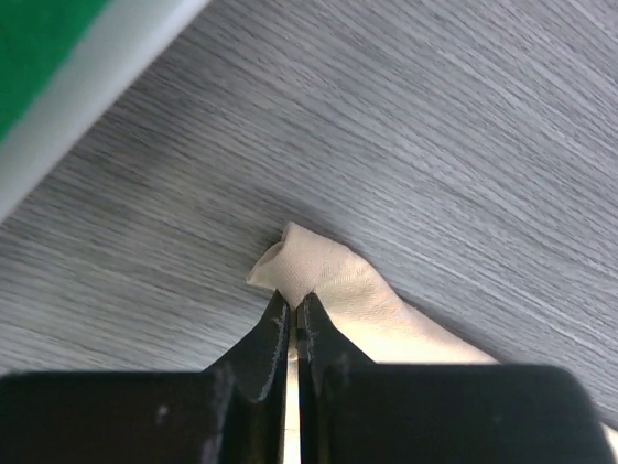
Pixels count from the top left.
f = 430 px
**Question:** The point at (598, 267) and the point at (344, 130): distance (m)? Roughly is fine. Answer in JSON.
**Answer:** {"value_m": 0.13}

**Question:** Who's farther from the camera here, the point at (609, 162) or the point at (344, 130)? Answer in JSON.
**Answer:** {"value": "point at (609, 162)"}

**Question:** the depth at the point at (231, 132) (m)? Roughly is fine. Answer in JSON.
**Answer:** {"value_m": 0.13}

